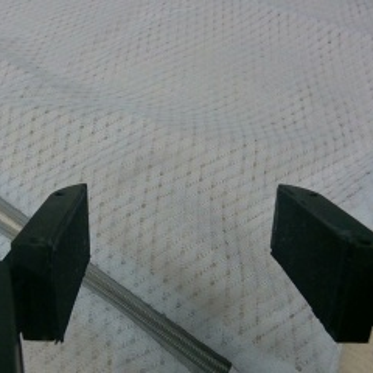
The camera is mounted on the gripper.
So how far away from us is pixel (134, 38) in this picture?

I'd say 23.0 centimetres.

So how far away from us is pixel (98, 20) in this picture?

I'd say 23.9 centimetres.

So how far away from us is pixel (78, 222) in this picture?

I'd say 8.6 centimetres.

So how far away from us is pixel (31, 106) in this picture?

I'd say 17.8 centimetres.

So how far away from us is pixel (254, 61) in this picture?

I'd say 22.4 centimetres.

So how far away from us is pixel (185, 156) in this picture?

I'd say 17.6 centimetres.

